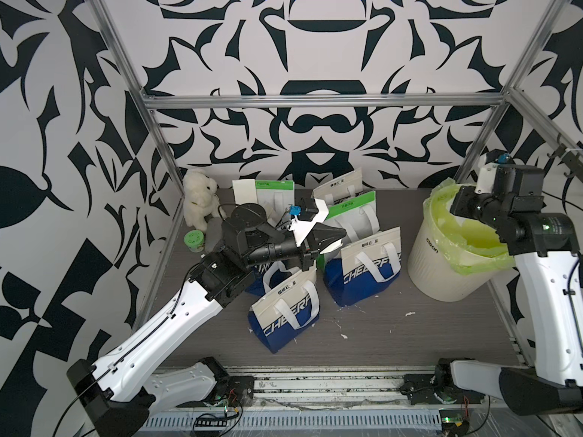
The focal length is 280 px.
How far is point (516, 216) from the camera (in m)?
0.442
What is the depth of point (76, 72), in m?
0.705
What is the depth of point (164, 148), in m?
1.091
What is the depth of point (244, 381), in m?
0.762
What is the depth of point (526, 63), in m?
0.862
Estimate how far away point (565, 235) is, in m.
0.422
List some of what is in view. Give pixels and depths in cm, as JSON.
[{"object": "green round lid jar", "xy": [194, 241], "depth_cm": 100.8}, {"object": "white plush bear toy", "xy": [201, 199], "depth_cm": 97.5}]
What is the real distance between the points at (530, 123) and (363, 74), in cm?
51.4
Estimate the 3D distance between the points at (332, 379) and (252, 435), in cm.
23.6
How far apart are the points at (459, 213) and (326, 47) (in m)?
0.618
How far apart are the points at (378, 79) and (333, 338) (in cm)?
83.1
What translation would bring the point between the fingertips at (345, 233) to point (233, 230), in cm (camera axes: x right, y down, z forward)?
-19.1, -1.1, -12.9
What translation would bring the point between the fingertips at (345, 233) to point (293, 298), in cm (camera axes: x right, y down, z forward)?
-11.0, 16.6, 13.3
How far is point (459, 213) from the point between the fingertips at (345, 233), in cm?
25.5
